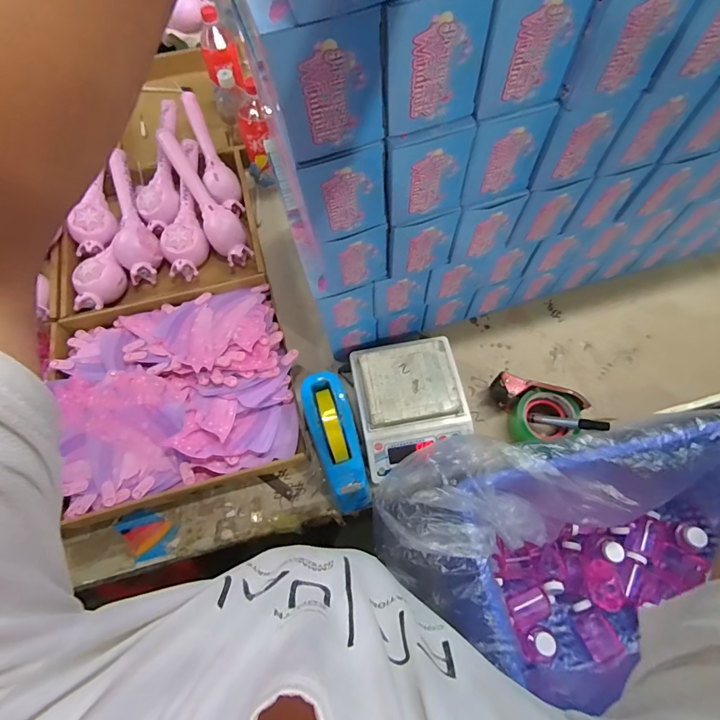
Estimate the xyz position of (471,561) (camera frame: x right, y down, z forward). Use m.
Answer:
(0.148, 0.268, 0.546)

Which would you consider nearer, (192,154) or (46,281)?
(46,281)

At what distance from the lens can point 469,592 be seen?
53.4cm

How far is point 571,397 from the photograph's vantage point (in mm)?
668

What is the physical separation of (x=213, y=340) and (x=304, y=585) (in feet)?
1.518

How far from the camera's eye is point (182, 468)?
634 mm

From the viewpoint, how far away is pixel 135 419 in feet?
2.109

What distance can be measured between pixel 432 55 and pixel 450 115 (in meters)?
0.063

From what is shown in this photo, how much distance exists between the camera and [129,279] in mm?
802

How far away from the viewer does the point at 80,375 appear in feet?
2.189

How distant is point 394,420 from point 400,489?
0.112 meters

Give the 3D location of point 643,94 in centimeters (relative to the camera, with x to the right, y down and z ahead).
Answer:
(28.8, -26.9, 41.8)

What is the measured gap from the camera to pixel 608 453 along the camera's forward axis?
1.995 ft

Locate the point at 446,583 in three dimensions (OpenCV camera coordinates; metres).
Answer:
(0.116, 0.300, 0.552)

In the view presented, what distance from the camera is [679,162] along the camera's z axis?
528mm

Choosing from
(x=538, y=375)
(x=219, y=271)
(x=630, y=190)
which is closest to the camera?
(x=630, y=190)

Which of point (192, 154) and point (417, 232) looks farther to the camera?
point (192, 154)

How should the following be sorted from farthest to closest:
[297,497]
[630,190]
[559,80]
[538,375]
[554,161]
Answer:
[538,375] > [297,497] > [630,190] > [554,161] > [559,80]

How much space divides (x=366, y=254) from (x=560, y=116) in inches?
9.89

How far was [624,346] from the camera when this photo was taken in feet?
2.536

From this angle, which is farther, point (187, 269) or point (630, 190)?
point (187, 269)

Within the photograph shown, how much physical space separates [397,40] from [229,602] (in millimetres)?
438

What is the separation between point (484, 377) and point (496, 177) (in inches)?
14.78
